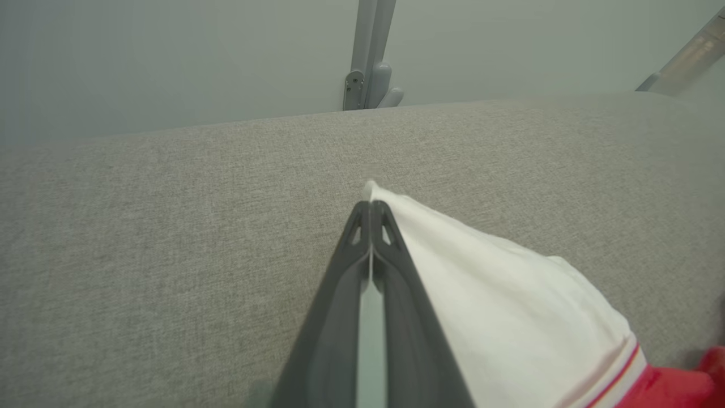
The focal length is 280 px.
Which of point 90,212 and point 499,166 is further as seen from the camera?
point 499,166

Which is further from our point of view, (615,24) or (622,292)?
(615,24)

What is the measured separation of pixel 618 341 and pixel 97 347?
0.800 ft

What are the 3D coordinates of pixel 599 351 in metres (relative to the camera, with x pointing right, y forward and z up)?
(0.115, 0.130, -0.076)

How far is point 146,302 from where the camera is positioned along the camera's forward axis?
124 mm

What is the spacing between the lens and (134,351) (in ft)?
0.367

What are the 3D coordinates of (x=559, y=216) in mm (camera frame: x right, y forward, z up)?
(143, 200, -15)

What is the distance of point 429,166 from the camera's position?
0.213 meters

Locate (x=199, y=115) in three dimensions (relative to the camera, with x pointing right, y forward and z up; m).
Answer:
(-0.289, 0.478, 0.143)

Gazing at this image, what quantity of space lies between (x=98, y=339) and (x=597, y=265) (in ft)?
0.911

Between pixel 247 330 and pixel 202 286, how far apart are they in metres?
0.032

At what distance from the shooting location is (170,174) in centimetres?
17.2

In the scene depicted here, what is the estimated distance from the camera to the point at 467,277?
138 mm

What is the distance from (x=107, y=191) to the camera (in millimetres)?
157

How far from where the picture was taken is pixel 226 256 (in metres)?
0.143

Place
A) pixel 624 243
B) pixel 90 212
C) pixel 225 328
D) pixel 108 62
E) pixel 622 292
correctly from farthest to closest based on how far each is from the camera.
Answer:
pixel 108 62 > pixel 624 243 > pixel 622 292 > pixel 90 212 > pixel 225 328

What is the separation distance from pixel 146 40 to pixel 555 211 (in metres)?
0.526

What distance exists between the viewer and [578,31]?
0.595m

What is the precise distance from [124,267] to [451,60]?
618 millimetres

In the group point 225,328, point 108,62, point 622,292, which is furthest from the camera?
point 108,62

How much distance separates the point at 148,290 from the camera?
0.417 ft

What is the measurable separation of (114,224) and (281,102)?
1.358 ft

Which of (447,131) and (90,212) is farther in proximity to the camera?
(447,131)
